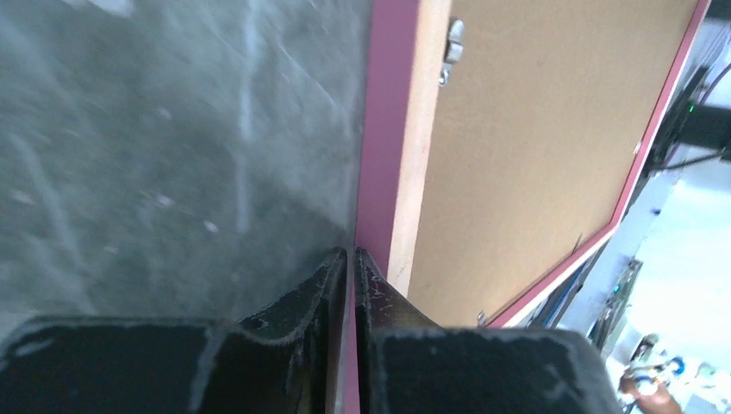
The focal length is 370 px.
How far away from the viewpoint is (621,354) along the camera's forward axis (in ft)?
3.440

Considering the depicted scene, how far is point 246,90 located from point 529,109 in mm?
162

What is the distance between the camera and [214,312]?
120 millimetres

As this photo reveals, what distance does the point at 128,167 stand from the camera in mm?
88

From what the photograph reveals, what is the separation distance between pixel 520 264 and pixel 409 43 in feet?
0.738

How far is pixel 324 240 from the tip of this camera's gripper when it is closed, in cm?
1.3

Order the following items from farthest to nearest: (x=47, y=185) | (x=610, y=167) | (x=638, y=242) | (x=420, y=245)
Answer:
(x=638, y=242), (x=610, y=167), (x=420, y=245), (x=47, y=185)

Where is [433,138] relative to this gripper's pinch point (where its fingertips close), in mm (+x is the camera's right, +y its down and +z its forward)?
(34, -47, 4)

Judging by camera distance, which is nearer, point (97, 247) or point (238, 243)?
point (97, 247)

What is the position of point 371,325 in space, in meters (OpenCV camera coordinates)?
(0.001, 0.023, 0.074)

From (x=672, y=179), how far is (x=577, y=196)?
0.768 m

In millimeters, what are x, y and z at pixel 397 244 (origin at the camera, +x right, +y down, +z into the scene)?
(13, 13, 142)

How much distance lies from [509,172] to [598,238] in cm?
29.3

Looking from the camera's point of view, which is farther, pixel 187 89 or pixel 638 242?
pixel 638 242

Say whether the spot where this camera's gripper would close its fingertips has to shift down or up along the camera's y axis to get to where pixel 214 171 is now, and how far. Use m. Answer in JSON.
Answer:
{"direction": "up", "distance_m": 0.028}

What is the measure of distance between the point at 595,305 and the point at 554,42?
742 mm

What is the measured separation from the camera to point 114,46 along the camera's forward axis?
0.077 m

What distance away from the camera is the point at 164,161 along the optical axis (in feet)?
0.303

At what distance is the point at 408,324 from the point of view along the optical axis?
0.244 feet

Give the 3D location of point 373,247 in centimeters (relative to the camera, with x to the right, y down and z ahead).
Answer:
(0.4, 1.5, 14.6)

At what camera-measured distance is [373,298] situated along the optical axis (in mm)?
91

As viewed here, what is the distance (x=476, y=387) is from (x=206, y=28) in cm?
9.4

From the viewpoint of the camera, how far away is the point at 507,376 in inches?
1.21

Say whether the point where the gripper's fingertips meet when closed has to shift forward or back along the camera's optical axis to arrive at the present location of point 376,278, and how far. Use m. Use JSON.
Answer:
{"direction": "back", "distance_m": 0.043}

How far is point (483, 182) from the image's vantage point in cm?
19.7

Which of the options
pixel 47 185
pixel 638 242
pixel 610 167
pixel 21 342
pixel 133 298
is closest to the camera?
pixel 21 342

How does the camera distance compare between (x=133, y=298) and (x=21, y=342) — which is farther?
(x=133, y=298)
